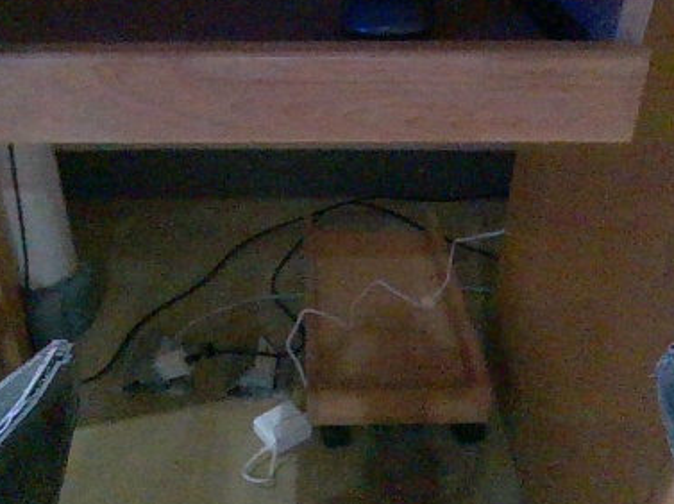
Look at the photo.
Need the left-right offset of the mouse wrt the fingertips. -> Roughly 1.3 in right.
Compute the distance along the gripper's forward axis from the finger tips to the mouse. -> 11.4 in or so.
